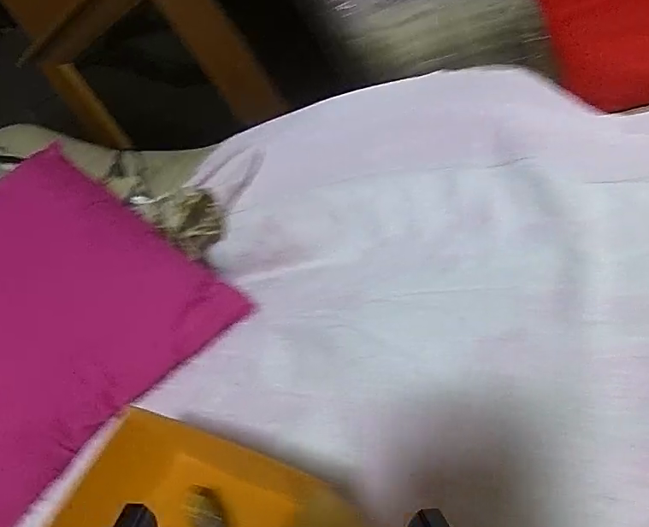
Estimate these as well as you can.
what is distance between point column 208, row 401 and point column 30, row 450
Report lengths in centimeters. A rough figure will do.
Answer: That's roughly 19cm.
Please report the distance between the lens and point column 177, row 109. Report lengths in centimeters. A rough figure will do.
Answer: That's 93cm.
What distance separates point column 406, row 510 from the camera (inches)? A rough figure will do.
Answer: It's roughly 10in from the lens.
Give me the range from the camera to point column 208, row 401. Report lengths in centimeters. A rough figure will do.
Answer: It's about 41cm away.
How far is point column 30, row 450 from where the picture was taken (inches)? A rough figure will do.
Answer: I'd say 16in.
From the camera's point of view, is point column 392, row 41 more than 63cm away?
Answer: Yes.
